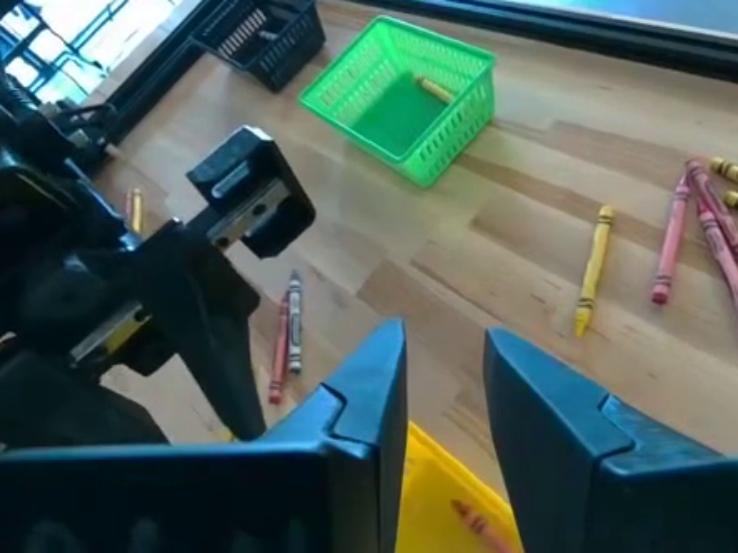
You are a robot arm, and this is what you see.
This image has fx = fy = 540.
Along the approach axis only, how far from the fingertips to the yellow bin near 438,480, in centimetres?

approximately 15.7 centimetres

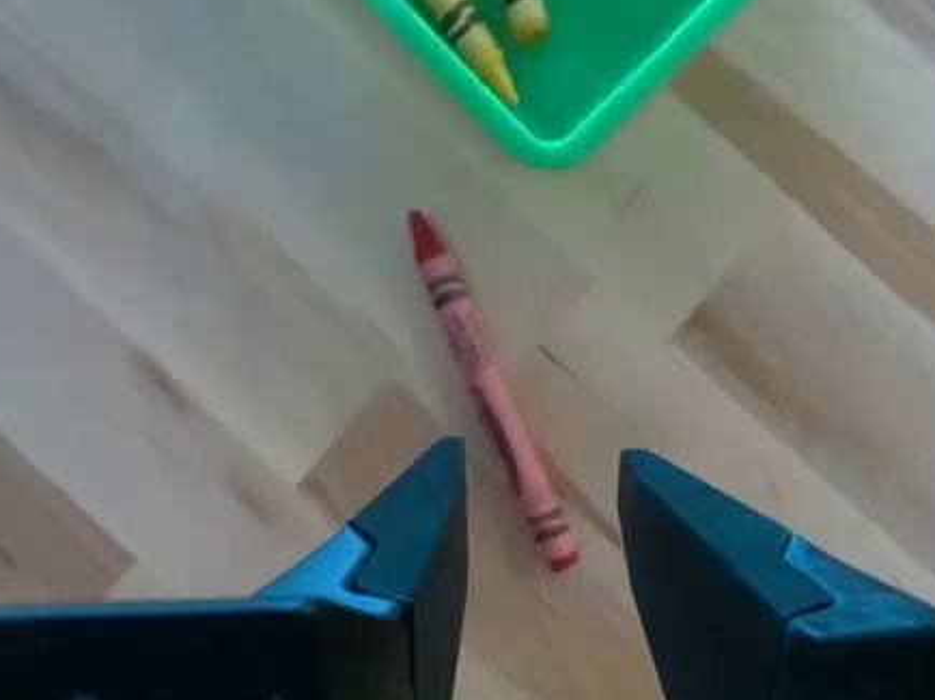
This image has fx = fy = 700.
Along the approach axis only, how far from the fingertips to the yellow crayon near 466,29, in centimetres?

approximately 7.5 centimetres

